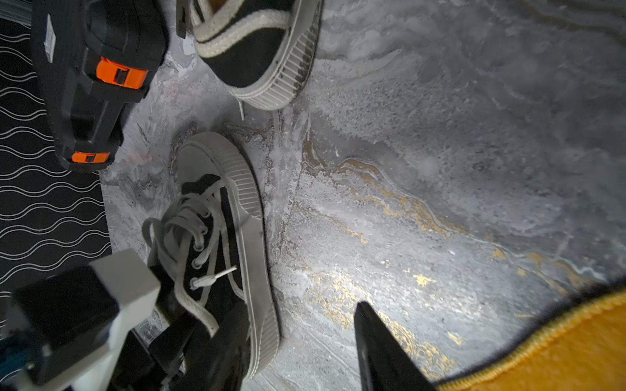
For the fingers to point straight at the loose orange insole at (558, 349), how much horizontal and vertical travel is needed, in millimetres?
right: 133 millimetres, down: 32 millimetres

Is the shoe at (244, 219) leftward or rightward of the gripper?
left

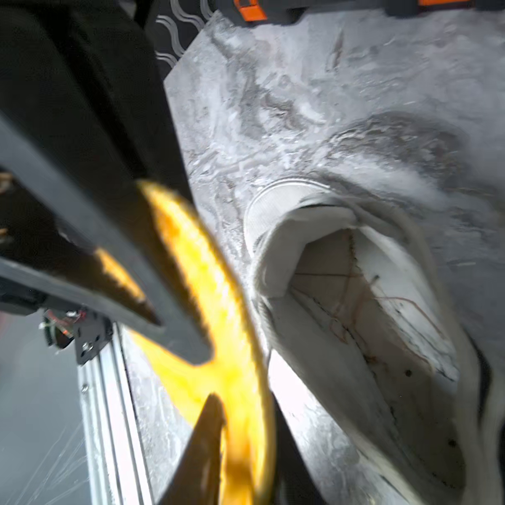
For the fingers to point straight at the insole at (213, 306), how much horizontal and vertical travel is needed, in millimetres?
left: 8 millimetres, up: 43 millimetres

